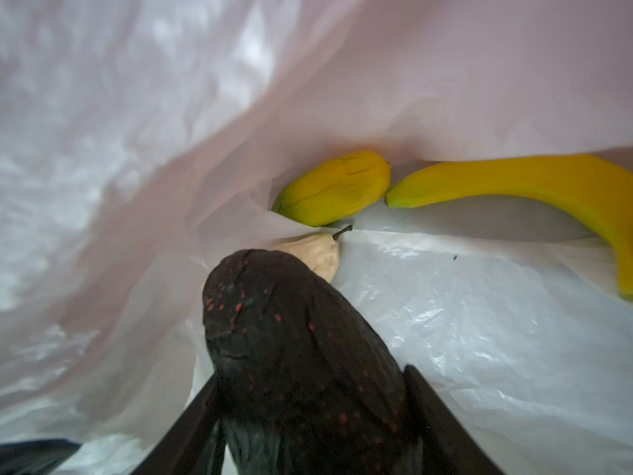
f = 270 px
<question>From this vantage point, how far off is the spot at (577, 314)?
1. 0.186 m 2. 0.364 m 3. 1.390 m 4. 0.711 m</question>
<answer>1</answer>
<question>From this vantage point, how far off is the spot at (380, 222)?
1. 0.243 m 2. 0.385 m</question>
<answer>1</answer>
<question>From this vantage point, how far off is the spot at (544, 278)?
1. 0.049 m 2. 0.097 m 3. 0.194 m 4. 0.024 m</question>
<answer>3</answer>
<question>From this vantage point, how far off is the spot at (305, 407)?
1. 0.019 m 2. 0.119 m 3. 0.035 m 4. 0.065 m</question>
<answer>4</answer>
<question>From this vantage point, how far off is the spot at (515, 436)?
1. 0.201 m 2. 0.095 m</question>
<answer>1</answer>
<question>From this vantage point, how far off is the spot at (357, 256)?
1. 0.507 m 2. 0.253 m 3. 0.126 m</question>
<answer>2</answer>
